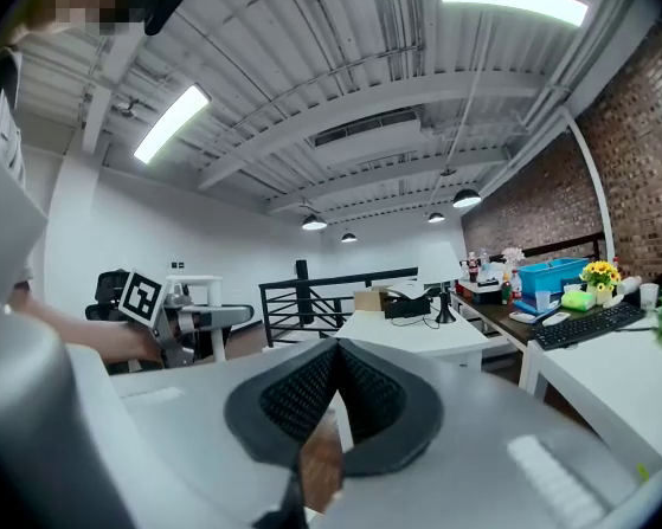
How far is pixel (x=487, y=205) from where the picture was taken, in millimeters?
Maybe 3556 mm.

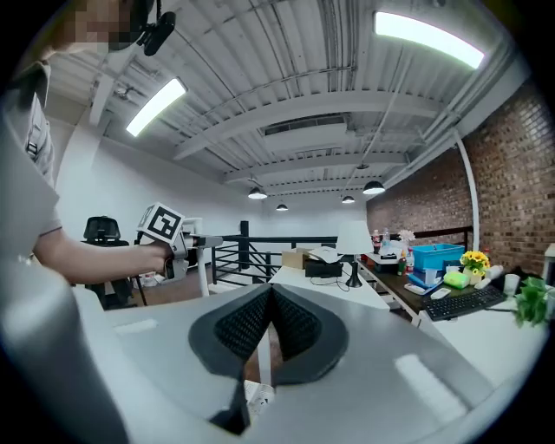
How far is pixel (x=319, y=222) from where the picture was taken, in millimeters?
Maybe 5494 mm.

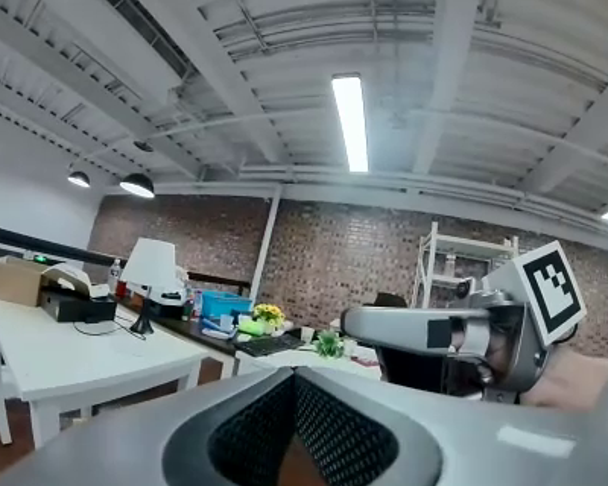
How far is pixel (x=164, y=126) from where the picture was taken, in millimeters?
Maybe 3008 mm.

